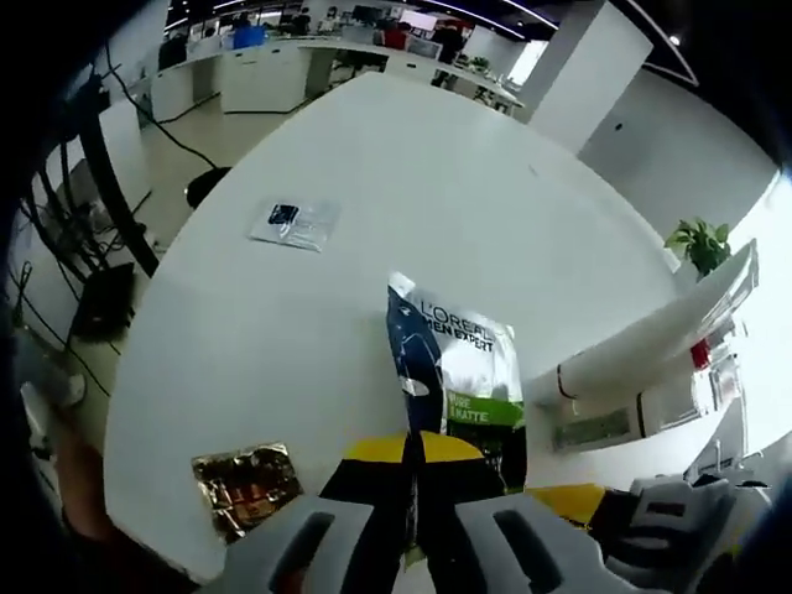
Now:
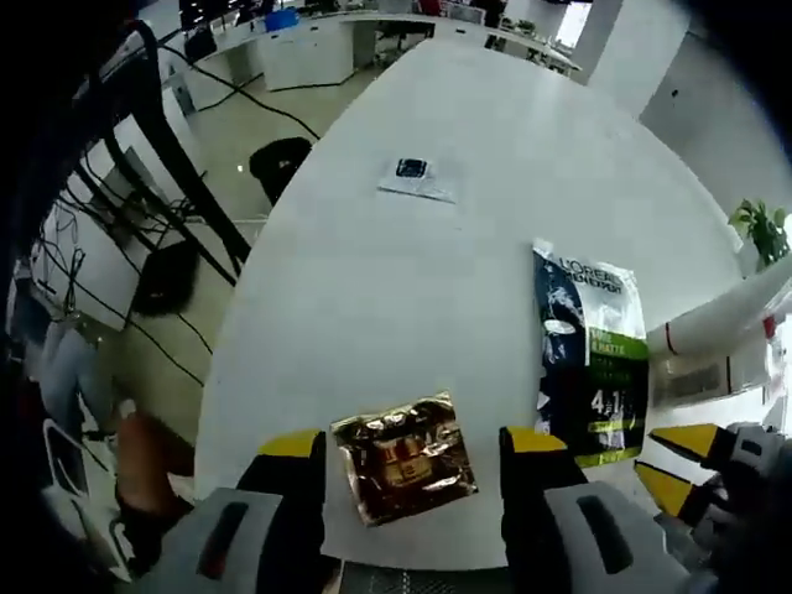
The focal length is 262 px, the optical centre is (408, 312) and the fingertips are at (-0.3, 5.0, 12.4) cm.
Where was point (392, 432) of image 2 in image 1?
[239, 474]
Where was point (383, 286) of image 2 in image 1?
[236, 335]
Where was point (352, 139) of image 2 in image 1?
[245, 182]
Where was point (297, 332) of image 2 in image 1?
[169, 376]
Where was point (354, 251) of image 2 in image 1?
[217, 300]
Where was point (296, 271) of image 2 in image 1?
[171, 317]
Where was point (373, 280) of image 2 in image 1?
[228, 329]
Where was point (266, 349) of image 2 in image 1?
[147, 391]
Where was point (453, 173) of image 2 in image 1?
[327, 218]
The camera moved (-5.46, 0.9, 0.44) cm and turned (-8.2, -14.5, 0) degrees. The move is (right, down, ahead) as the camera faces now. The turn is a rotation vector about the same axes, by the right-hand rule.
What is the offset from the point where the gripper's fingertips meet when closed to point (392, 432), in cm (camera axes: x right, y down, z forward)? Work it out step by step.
In image 1: (239, 474)
Lens distortion: too large to triangulate
Estimated depth ≈ 12.4 cm
Right of the camera ≈ -0.8 cm
Down from the camera ≈ 6.2 cm
Offset = (right, down, depth) − fingertips = (-0.8, 6.2, 12.4) − (-0.3, 5.0, 12.4) = (-0.5, 1.2, 0.0) cm
If I closed now, would that point be between the fingertips? maybe
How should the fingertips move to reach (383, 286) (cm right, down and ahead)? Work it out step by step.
In image 1: (236, 335)
Lens distortion: too large to triangulate
Estimated depth ≈ 15.3 cm
Right of the camera = (x − centre x) × depth ÷ focal length = (383 − 408) × 15.3 ÷ 262 = -1.5 cm
Down from the camera = (y − centre y) × depth ÷ focal length = (286 − 312) × 15.3 ÷ 262 = -1.5 cm
Offset = (right, down, depth) − fingertips = (-1.5, -1.5, 15.3) − (-0.3, 5.0, 12.4) = (-1.2, -6.5, 2.9) cm
If I closed now, would that point be between the fingertips? no
